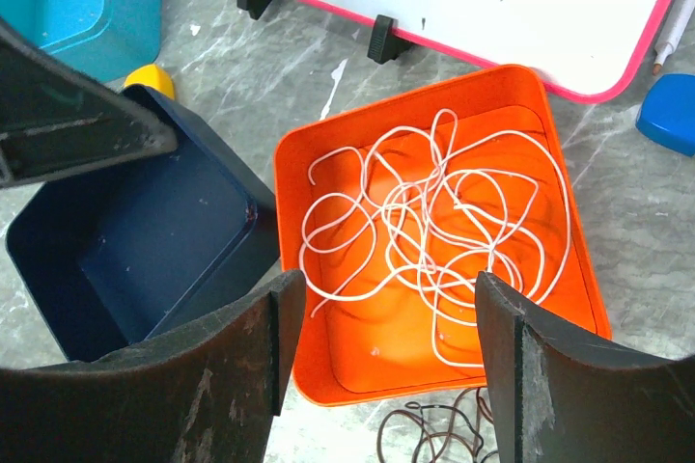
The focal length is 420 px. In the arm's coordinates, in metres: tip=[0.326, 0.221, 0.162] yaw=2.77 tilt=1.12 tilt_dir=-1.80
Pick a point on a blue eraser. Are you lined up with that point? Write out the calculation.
Blue eraser: at (694, 108)
Where the gripper would land, going straight down: (458, 305)
Gap right in the image ≈ 0.153 m
Gap up in the image ≈ 0.115 m
Image right, in the arm's axes = (cos(yaw), sin(yaw)) = (cos(2.77), sin(2.77)) = (-0.932, 0.363)
Image up, in the arm's axes = (-sin(yaw), cos(yaw)) = (-0.363, -0.932)
Move = gap right × image right + gap up × image up = 0.153 × (-0.932, 0.363) + 0.115 × (-0.363, -0.932) = (-0.184, -0.052) m
New position = tip + move = (0.326, 0.221) + (-0.184, -0.052) = (0.142, 0.169) m
Distance to move = √((-0.184)² + (-0.052)²) = 0.191 m
Lined up (within 0.02 m)? 0.191 ≥ 0.02, so no
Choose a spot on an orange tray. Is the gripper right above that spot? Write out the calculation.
Orange tray: at (365, 357)
Where the gripper would land, going straight down: (458, 305)
Gap right in the image ≈ -0.068 m
Gap up in the image ≈ -0.036 m
Image right, in the arm's axes = (cos(yaw), sin(yaw)) = (cos(2.77), sin(2.77)) = (-0.932, 0.363)
Image up, in the arm's axes = (-sin(yaw), cos(yaw)) = (-0.363, -0.932)
Move = gap right × image right + gap up × image up = -0.068 × (-0.932, 0.363) + (-0.036) × (-0.363, -0.932) = (0.076, 0.009) m
New position = tip + move = (0.326, 0.221) + (0.076, 0.009) = (0.402, 0.230) m
Distance to move = √(0.076² + 0.009²) = 0.077 m
Lined up (within 0.02 m)? 0.077 ≥ 0.02, so no
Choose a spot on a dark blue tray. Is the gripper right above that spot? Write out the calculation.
Dark blue tray: at (143, 238)
Where the gripper would land, going straight down: (458, 305)
Gap right in the image ≈ -0.288 m
Gap up in the image ≈ 0.064 m
Image right, in the arm's axes = (cos(yaw), sin(yaw)) = (cos(2.77), sin(2.77)) = (-0.932, 0.363)
Image up, in the arm's axes = (-sin(yaw), cos(yaw)) = (-0.363, -0.932)
Move = gap right × image right + gap up × image up = -0.288 × (-0.932, 0.363) + 0.064 × (-0.363, -0.932) = (0.245, -0.164) m
New position = tip + move = (0.326, 0.221) + (0.245, -0.164) = (0.571, 0.057) m
Distance to move = √(0.245² + (-0.164)²) = 0.295 m
Lined up (within 0.02 m)? 0.295 ≥ 0.02, so no
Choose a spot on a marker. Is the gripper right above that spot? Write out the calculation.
Marker: at (669, 48)
Where the gripper would land, going straight down: (458, 305)
Gap right in the image ≈ 0.149 m
Gap up in the image ≈ 0.165 m
Image right, in the arm's axes = (cos(yaw), sin(yaw)) = (cos(2.77), sin(2.77)) = (-0.932, 0.363)
Image up, in the arm's axes = (-sin(yaw), cos(yaw)) = (-0.363, -0.932)
Move = gap right × image right + gap up × image up = 0.149 × (-0.932, 0.363) + 0.165 × (-0.363, -0.932) = (-0.199, -0.100) m
New position = tip + move = (0.326, 0.221) + (-0.199, -0.100) = (0.127, 0.121) m
Distance to move = √((-0.199)² + (-0.100)²) = 0.223 m
Lined up (within 0.02 m)? 0.223 ≥ 0.02, so no
